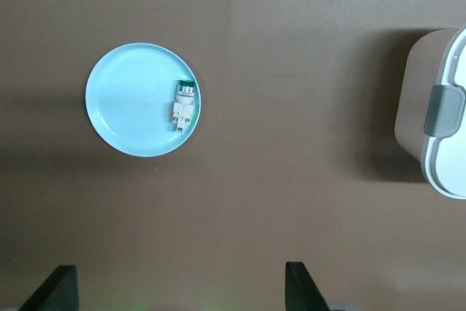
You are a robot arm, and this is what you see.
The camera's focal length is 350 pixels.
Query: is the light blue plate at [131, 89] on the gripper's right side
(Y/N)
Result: N.
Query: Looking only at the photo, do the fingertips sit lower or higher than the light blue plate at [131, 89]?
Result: Lower.
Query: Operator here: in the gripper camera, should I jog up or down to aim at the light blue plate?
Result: up
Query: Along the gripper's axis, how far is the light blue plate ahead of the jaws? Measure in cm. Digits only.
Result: 41.9
